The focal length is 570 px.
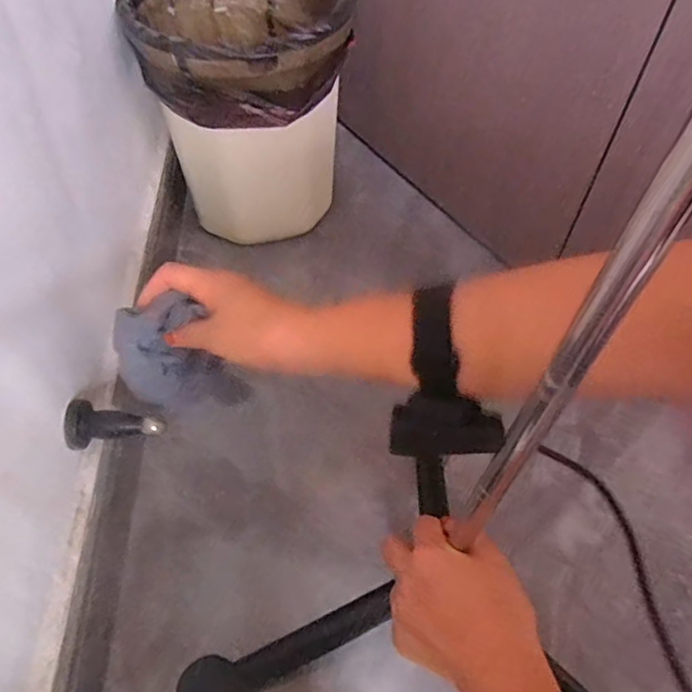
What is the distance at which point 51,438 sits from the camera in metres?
0.435

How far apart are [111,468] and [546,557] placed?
42.9cm

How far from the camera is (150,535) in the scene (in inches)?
22.25

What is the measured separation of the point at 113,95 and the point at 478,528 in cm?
57.3

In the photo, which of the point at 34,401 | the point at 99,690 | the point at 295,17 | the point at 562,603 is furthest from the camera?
the point at 295,17

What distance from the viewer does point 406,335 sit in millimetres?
344

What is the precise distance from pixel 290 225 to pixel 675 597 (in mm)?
609

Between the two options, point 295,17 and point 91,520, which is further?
point 295,17

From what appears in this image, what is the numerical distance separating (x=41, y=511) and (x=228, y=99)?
44.4cm

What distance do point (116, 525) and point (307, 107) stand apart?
491 millimetres

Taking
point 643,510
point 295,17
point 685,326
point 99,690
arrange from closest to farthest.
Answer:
point 685,326 → point 99,690 → point 643,510 → point 295,17

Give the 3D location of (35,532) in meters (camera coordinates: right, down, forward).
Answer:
(-0.232, 0.139, 0.409)

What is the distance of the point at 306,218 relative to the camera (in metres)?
0.795

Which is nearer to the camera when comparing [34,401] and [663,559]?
[34,401]

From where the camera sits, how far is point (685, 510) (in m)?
0.592

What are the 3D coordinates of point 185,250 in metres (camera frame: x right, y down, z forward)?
(-0.230, -0.137, 0.798)

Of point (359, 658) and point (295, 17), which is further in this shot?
point (295, 17)

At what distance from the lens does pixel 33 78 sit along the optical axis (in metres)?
0.413

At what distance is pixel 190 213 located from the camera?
82.7cm

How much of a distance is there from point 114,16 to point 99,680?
0.675 meters

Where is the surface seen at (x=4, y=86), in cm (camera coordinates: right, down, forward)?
(-23.2, -17.6, 37.4)

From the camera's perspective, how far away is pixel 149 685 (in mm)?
480

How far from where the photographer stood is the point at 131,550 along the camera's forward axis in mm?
542
